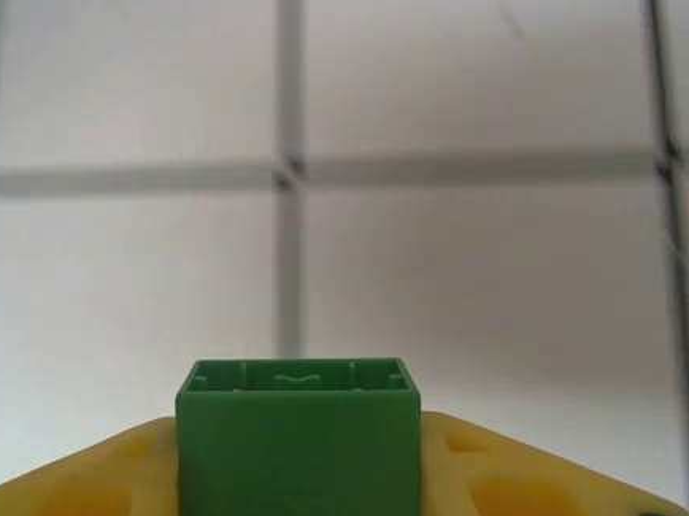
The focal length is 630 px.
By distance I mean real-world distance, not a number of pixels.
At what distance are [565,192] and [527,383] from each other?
0.166ft

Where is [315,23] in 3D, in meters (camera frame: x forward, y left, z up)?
(0.180, 0.009, 0.069)

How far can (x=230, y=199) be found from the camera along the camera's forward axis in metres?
0.176

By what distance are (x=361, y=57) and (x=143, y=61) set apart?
0.216 feet

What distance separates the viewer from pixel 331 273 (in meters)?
0.172

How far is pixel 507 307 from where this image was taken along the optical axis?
6.64 inches

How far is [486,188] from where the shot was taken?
172 mm

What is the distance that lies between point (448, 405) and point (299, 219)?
0.206ft

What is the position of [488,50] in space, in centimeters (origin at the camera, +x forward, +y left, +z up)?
(17.6, -4.0, 5.8)

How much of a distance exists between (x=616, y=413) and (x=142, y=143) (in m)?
0.147

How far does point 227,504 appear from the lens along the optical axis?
2.33 inches

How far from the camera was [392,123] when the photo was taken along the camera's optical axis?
0.576 feet

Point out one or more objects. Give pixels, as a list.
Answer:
- green lego (299, 480)

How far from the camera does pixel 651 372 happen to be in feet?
0.541

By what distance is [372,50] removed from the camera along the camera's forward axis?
0.178 m
